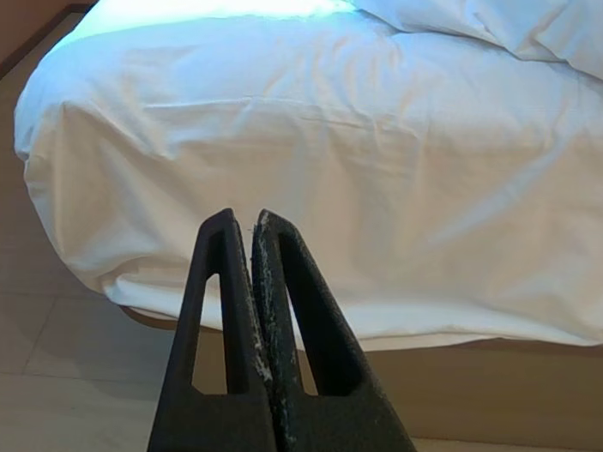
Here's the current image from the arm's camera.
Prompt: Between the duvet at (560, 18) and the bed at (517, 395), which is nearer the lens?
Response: Looks like the duvet.

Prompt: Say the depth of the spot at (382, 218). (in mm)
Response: That's 576 mm.

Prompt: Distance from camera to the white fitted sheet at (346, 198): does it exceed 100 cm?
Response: no

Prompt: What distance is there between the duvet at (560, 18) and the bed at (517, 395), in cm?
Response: Approximately 49.4 cm.

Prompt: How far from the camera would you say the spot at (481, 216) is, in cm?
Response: 57.4 cm, roughly.

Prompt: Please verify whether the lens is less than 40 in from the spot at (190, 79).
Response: yes

